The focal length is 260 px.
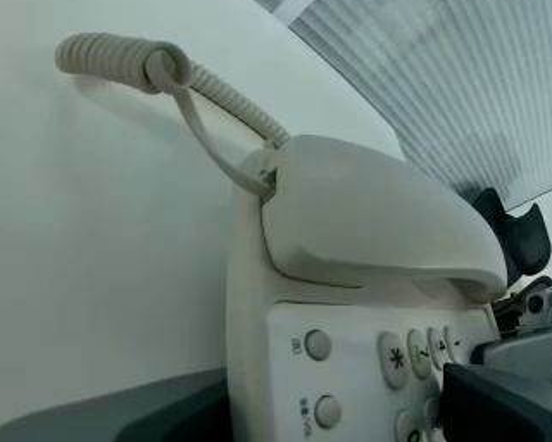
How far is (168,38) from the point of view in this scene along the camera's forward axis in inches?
7.12

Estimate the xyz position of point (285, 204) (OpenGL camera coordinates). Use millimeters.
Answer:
(2, 4, -71)

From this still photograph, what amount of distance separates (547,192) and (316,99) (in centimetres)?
108.8

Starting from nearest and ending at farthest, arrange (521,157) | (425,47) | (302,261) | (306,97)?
1. (302,261)
2. (306,97)
3. (425,47)
4. (521,157)

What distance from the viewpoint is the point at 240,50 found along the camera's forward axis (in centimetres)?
23.3

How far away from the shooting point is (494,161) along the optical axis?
593mm

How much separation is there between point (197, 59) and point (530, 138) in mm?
825

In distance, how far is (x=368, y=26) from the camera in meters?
0.363

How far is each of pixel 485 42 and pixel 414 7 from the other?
0.536 feet

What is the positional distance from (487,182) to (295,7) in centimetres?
76.9

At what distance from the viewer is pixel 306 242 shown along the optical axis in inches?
2.54

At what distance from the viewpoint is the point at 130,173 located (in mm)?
127

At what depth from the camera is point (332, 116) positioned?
0.971 feet

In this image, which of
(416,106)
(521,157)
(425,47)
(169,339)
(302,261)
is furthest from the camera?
(521,157)

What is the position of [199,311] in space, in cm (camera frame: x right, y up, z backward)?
(-3.6, -4.0, -11.7)

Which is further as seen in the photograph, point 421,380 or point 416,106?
point 416,106

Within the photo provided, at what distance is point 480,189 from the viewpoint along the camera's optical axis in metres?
0.710

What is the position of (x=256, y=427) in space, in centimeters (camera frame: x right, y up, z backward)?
(-0.8, -4.8, -5.3)

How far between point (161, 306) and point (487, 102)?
686 millimetres

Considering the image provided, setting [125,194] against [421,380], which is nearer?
[421,380]

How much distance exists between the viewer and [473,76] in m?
0.398

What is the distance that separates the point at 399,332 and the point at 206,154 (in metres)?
0.142

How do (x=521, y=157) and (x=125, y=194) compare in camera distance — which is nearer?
(x=125, y=194)
